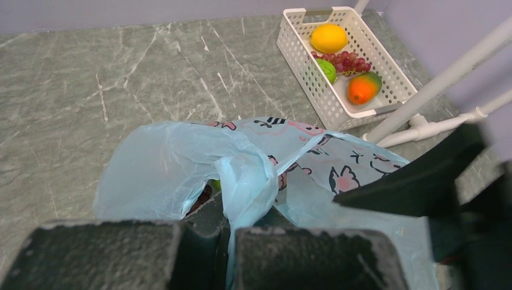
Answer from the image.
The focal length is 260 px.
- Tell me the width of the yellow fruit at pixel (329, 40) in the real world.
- 8.8 centimeters
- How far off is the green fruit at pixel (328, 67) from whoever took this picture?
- 54.1 centimeters
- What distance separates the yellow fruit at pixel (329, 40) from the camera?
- 61.8 centimeters
